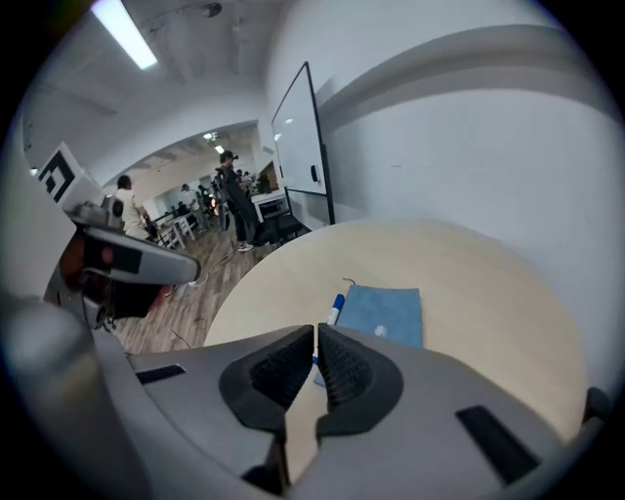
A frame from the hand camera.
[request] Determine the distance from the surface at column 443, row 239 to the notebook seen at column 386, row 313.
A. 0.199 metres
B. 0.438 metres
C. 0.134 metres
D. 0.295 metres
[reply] B
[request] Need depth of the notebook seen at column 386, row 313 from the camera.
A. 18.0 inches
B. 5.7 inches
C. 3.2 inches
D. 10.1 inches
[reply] D
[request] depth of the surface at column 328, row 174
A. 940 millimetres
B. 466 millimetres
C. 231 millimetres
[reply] A
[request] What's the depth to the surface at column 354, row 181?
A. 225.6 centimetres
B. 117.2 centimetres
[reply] B
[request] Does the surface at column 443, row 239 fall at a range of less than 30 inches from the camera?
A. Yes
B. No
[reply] A
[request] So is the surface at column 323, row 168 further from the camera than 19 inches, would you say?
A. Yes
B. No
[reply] A
